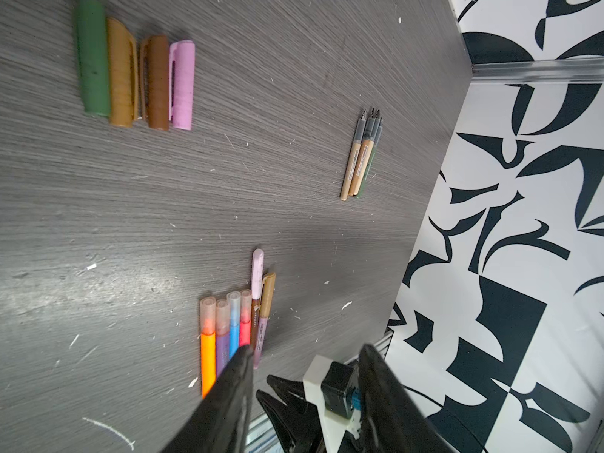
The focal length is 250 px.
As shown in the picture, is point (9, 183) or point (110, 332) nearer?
point (9, 183)

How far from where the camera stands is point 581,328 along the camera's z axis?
53.9 centimetres

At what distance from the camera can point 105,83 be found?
6.02 inches

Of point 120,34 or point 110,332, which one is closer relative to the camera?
point 120,34

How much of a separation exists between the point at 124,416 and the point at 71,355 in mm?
93

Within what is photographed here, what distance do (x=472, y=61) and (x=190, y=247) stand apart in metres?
0.80

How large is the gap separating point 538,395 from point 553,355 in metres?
0.09

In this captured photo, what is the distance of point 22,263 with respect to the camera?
16.6cm

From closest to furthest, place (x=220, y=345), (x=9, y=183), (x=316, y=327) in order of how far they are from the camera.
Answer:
(x=9, y=183), (x=220, y=345), (x=316, y=327)

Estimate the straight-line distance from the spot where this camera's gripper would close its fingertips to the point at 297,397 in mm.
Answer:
275

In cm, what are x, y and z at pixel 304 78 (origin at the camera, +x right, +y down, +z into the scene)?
(0.3, -15.2, 27.1)

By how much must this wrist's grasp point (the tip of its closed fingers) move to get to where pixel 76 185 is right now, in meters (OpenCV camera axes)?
(-0.153, -0.073, 0.075)

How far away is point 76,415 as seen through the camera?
0.22 metres

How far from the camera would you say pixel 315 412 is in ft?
0.97

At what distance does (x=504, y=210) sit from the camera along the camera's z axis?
63.0cm

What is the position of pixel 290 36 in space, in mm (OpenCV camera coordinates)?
(-12, -176, 243)

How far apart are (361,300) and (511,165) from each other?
0.49 m

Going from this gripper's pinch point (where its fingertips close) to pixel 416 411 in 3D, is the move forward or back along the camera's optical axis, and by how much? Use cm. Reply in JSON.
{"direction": "back", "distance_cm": 3.0}

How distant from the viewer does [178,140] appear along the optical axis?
8.09 inches

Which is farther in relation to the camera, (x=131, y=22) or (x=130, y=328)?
(x=130, y=328)

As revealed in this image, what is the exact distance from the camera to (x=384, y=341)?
2.544ft

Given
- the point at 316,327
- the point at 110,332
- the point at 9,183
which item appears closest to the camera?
the point at 9,183

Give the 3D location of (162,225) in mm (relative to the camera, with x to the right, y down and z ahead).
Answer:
(-119, -2, 219)

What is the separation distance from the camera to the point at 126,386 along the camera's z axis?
0.24 metres

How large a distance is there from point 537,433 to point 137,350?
836 millimetres

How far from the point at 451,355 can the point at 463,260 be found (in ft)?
0.80

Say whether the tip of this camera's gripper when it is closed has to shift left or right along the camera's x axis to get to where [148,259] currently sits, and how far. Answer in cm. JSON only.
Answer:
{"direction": "left", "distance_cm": 13.2}
